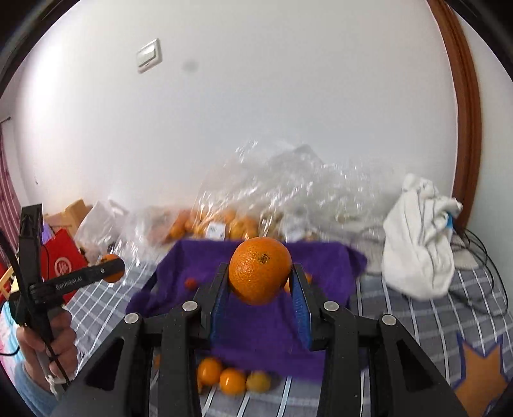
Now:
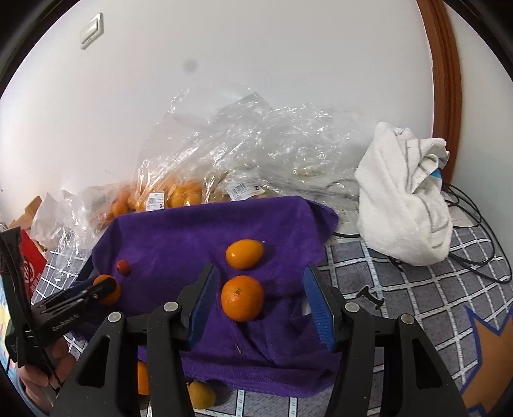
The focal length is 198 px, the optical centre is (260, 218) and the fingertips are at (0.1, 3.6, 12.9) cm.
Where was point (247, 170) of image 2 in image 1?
[299, 215]
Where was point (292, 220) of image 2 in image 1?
[333, 260]
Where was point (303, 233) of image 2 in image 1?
[341, 271]
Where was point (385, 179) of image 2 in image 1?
[404, 233]
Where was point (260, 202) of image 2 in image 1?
[309, 243]
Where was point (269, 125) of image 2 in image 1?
[319, 178]
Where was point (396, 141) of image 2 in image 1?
[417, 200]
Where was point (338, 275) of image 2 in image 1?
[363, 305]
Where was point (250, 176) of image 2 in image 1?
[302, 221]
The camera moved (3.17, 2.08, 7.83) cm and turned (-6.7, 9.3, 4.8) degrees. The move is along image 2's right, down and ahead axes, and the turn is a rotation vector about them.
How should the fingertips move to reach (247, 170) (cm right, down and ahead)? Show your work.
In image 1: (299, 215)
Lens distortion: small
Without the rotation = (299, 215) rotated by (6.7, -9.3, -4.8) degrees = (265, 190)
Shift in y = 190 - 170 = 20 px
Pixels from centre = 190 - 218 = -28 px
Depth = (focal length × move down - pixels from centre × move ahead) / shift = (198 × 2.08 - (-28) × 7.83) / 20 = (411.84 - (-219.24)) / 20 = 631.08 / 20 = 31.6 cm
Right of the camera ≈ -2.1 cm
Down from the camera ≈ -8.0 cm
Offset = (right, down, depth) - fingertips = (-2.1, -8.0, 31.6) - (0.1, 3.6, 12.9) = (-2.2, -11.6, 18.7) cm
If I closed now, would that point be between the fingertips? no
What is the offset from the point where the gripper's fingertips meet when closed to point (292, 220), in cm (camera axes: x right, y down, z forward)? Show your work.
In image 1: (333, 260)
Lens distortion: too large to triangulate
Depth by eye ≈ 23.6 cm
Right of the camera = (x - centre x) × depth / focal length = (292 - 260) × 23.6 / 198 = 3.8 cm
Down from the camera = (y - centre y) × depth / focal length = (220 - 218) × 23.6 / 198 = 0.2 cm
Offset = (right, down, depth) - fingertips = (3.8, 0.2, 23.6) - (0.1, 3.6, 12.9) = (3.7, -3.4, 10.7) cm
If I closed now, would that point be between the fingertips? no
